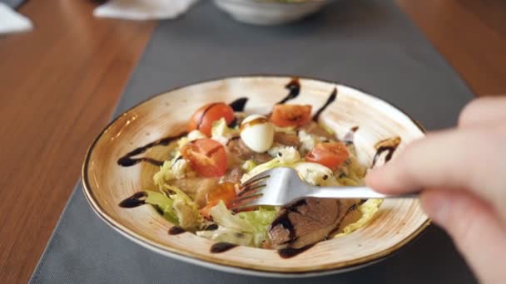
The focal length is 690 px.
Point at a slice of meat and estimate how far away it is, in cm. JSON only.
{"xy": [308, 222], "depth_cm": 46.8}
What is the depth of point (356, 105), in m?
0.58
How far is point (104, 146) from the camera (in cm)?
51.7
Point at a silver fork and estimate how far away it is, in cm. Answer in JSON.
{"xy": [295, 190], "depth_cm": 47.2}
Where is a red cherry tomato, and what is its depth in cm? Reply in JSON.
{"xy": [210, 116], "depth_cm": 56.8}
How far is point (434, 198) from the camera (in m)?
0.36
